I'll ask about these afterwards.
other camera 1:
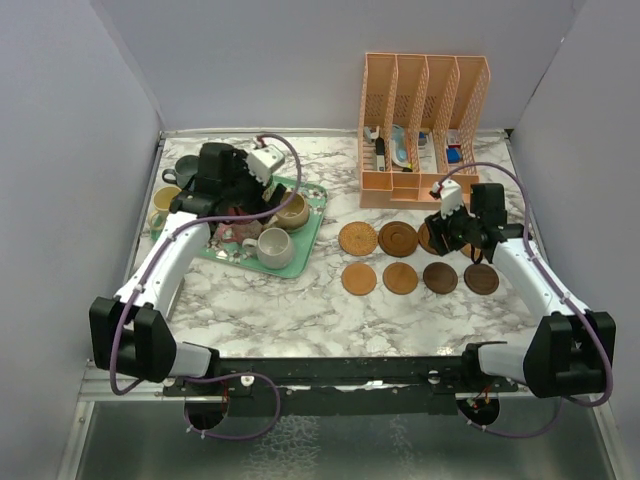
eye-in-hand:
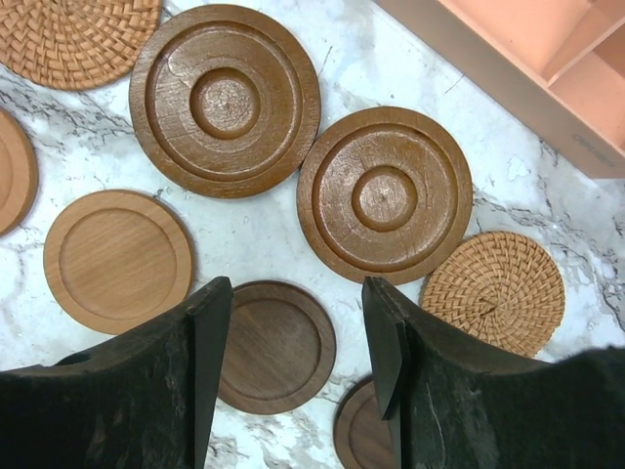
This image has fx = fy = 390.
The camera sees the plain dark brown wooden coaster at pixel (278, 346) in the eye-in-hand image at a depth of 9.7 inches.
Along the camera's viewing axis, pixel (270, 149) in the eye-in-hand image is 8.9 inches out.
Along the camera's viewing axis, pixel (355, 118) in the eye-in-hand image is 8.9 inches out.
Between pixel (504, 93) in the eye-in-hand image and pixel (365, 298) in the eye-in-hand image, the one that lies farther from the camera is pixel (504, 93) in the eye-in-hand image.
